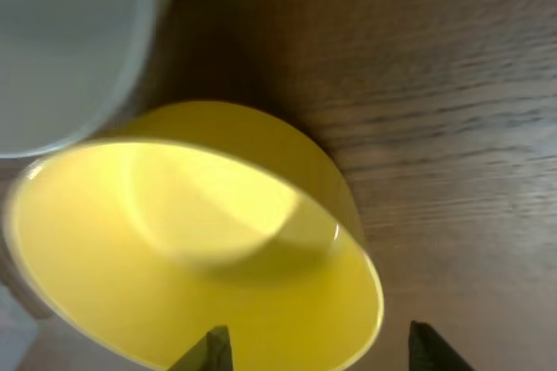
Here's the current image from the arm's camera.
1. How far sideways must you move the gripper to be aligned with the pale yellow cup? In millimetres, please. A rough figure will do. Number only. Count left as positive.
56
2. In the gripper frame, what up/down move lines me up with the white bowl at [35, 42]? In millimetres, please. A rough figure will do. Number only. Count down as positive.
-64
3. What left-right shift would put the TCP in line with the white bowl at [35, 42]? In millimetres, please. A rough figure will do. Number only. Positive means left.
93
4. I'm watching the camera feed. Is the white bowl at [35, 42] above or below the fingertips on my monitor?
above
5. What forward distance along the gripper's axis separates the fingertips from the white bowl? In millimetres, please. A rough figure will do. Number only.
71
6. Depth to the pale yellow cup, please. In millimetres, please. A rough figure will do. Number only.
176
